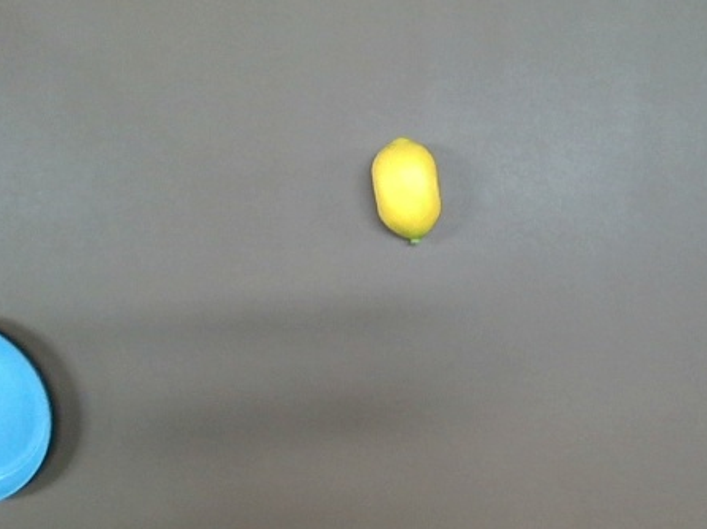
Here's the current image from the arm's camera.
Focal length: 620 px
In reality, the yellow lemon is 5.6 centimeters wide.
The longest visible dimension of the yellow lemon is 9.4 centimeters.
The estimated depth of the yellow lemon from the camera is 53.4 centimeters.
